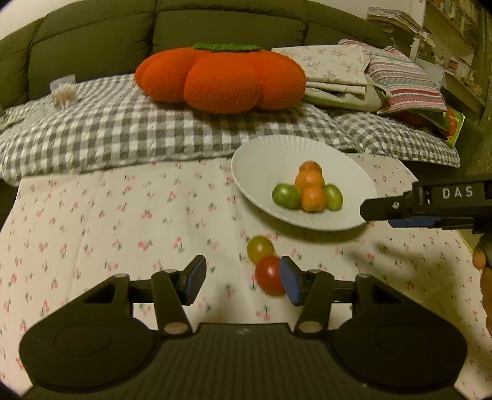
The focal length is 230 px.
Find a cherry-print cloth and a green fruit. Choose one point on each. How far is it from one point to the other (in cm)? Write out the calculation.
Cherry-print cloth: pixel (72, 231), depth: about 23.5 cm
Green fruit: pixel (286, 195), depth: about 26.6 cm
Offset across the image: about 27.4 cm
Depth offset = 26.6 - 23.5 = 3.1 cm
Total distance = sqrt(offset across the image^2 + depth offset^2) = sqrt(27.4^2 + 3.1^2) = 27.6 cm
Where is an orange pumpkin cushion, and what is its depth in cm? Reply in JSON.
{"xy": [219, 82], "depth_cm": 31.7}
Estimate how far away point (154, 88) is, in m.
0.332
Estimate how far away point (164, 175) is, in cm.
33.0
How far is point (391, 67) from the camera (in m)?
0.509
